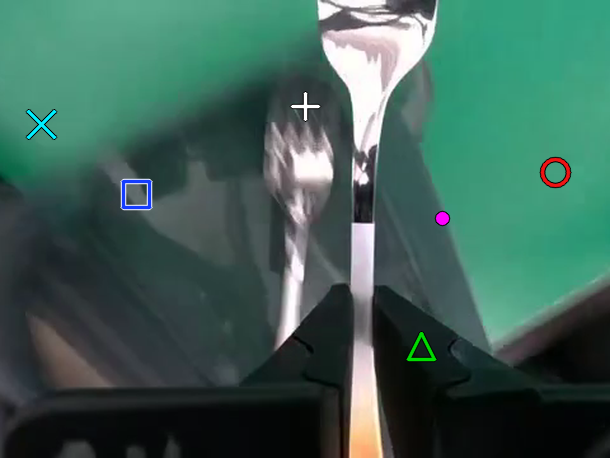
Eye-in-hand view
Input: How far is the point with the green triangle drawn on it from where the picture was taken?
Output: About 7.0 cm
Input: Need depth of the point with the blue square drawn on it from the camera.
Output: About 18.0 cm
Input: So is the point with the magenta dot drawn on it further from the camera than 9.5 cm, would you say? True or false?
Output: True
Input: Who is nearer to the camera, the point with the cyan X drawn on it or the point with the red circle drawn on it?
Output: The point with the cyan X drawn on it
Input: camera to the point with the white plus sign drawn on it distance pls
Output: About 18.0 cm
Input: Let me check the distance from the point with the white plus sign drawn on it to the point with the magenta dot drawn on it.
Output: About 9.4 cm
